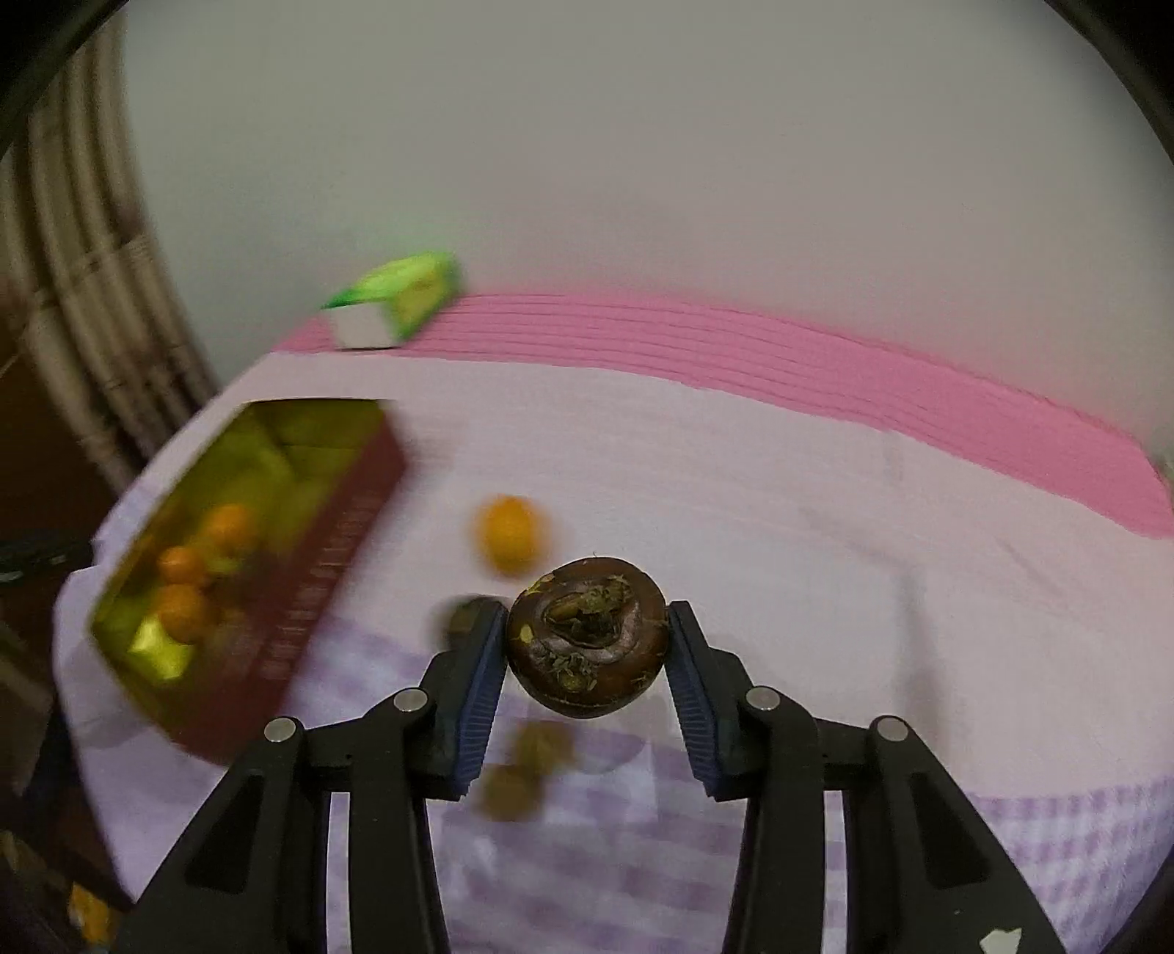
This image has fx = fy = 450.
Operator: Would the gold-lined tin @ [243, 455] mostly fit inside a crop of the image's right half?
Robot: no
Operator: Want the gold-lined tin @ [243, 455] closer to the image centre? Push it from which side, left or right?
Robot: left
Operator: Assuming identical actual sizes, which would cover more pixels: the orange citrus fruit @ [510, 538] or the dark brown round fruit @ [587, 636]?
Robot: the dark brown round fruit
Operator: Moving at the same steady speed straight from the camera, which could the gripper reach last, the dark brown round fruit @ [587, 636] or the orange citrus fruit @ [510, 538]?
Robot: the orange citrus fruit
